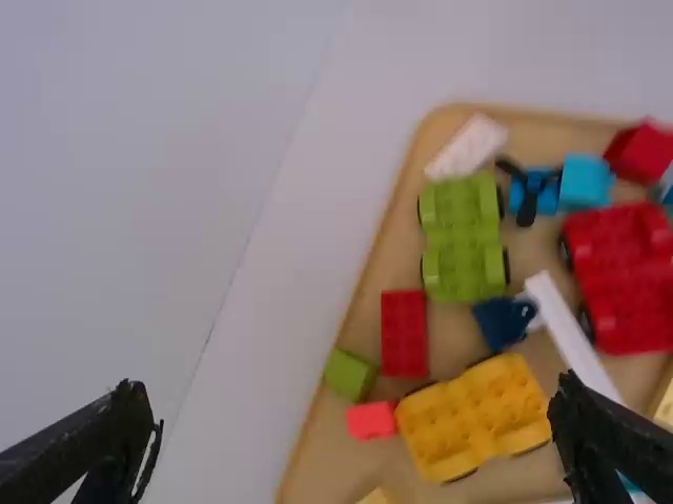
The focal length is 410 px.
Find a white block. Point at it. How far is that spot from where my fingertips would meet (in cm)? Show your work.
Where the fingertips would meet: pixel (347, 404), depth ≈ 9.5 cm
White block: pixel (468, 147), depth ≈ 26.2 cm
Forward = object depth - fingertip depth = 26.2 - 9.5 = 16.7 cm
Right of the fingertips ≈ 7.8 cm
Down from the fingertips ≈ -10.4 cm
Total distance = √(forward² + right² + down²) = √(16.7² + 7.8² + (-10.4)²) = 21.2 cm
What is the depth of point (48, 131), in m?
0.39
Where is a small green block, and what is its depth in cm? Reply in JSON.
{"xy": [349, 374], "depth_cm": 26.2}
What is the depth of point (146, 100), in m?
0.35
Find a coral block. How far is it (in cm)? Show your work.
Pixel: (372, 420)
Edges: (369, 403), (373, 438)
Size in the image = √((373 - 369)² + (438 - 403)²) = 35 px
Actual size ≈ 2.1 cm
Depth = focal length × actual size / size in the image = 410 × 2.1 / 35 = 24.6 cm
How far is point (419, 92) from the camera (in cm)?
28.0
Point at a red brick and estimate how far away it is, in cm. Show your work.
Pixel: (404, 333)
Edges: (404, 290), (404, 378)
Size in the image = 378 - 290 = 88 px
Actual size ≈ 5.5 cm
Depth = focal length × actual size / size in the image = 410 × 5.5 / 88 = 25.6 cm
